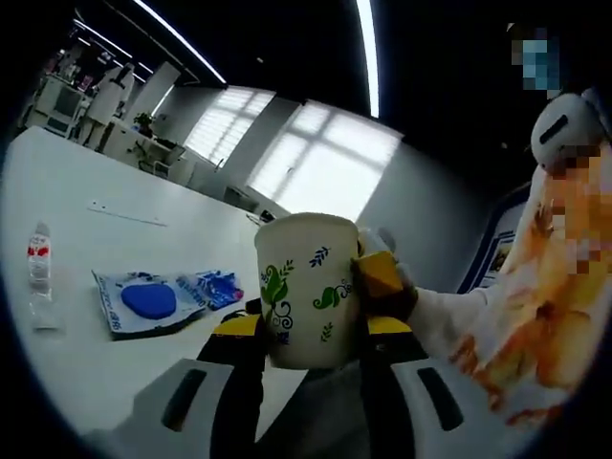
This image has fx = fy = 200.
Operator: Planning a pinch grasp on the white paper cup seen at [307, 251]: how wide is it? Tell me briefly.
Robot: roughly 50 mm
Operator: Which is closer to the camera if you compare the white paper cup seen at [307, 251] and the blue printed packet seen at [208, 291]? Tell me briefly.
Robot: The white paper cup is closest.
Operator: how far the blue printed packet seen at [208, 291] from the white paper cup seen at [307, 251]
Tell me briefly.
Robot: Roughly 360 mm.
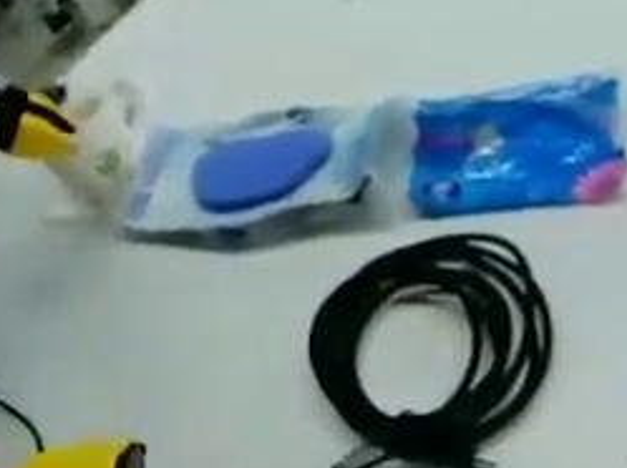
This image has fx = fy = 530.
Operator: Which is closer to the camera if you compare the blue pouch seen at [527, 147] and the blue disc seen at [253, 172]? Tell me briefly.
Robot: The blue pouch is closest.
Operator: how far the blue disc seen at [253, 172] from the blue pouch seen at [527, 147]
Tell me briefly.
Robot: Roughly 182 mm.
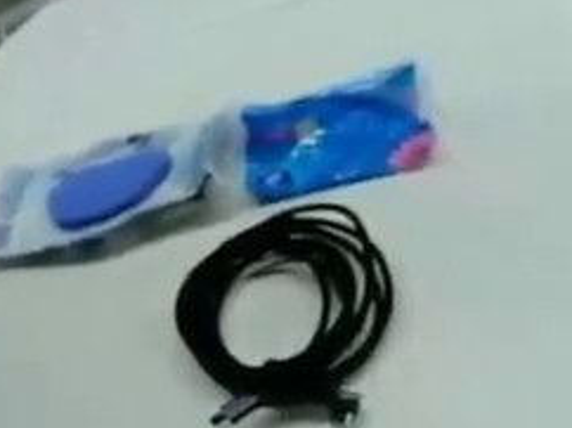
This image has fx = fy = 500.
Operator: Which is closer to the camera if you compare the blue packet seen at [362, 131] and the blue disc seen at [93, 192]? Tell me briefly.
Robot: The blue packet is closest.
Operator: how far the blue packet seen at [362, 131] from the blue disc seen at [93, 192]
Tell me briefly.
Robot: Roughly 205 mm.
